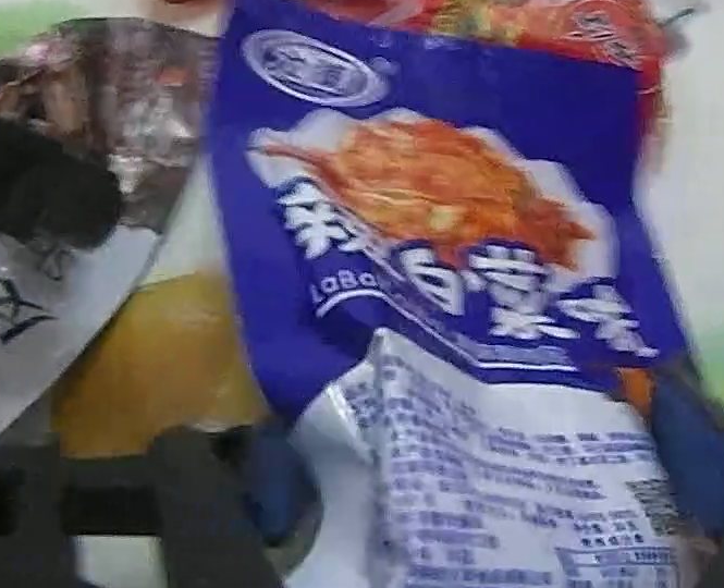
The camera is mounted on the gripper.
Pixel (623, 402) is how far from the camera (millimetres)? Around 133 mm.
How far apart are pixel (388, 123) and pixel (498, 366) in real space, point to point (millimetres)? 70 mm
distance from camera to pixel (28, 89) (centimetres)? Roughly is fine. Pixel (28, 89) sits about 21 cm away.
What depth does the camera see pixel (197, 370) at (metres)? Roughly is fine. Around 0.18 m.
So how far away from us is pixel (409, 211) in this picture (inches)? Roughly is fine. About 7 in.
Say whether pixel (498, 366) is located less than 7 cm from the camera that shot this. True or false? False.
